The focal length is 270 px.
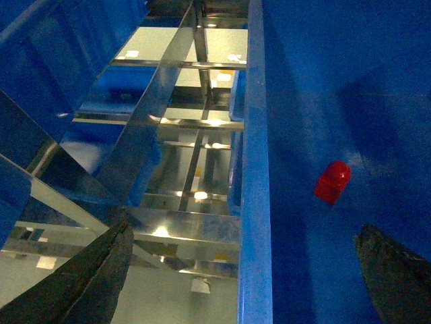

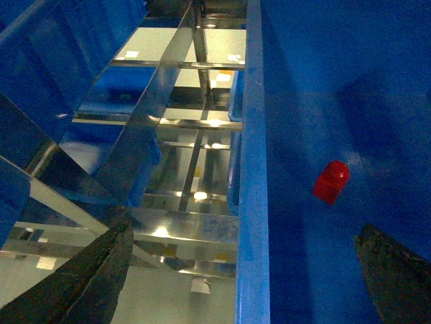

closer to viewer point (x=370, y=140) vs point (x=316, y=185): Point (x=316, y=185).
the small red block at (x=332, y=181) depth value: 33.2 cm.
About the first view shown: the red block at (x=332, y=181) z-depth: 33.1 cm.
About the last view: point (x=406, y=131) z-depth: 44.2 cm.
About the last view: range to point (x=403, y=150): 41.8 cm.
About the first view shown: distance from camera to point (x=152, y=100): 50.8 cm.
